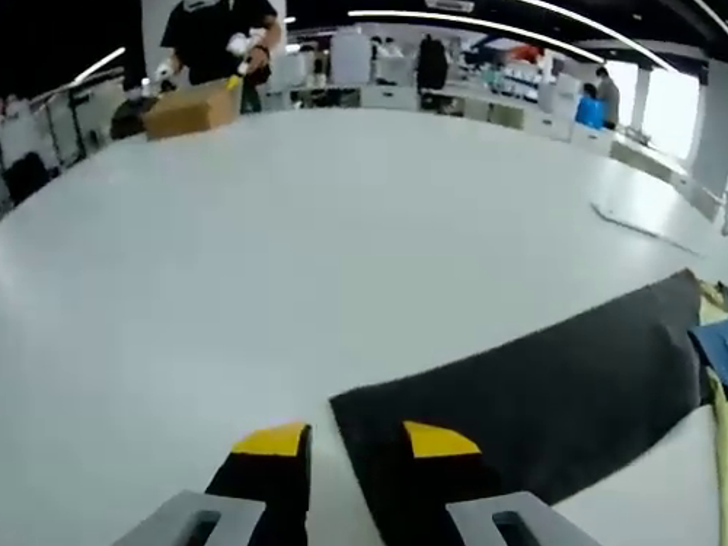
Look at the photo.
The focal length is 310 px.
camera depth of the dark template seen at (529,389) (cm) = 14.6
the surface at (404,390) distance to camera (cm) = 14.9
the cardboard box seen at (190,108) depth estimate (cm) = 66.3
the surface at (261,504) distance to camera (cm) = 5.7
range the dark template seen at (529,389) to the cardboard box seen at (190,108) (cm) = 92.7
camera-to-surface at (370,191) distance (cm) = 34.6
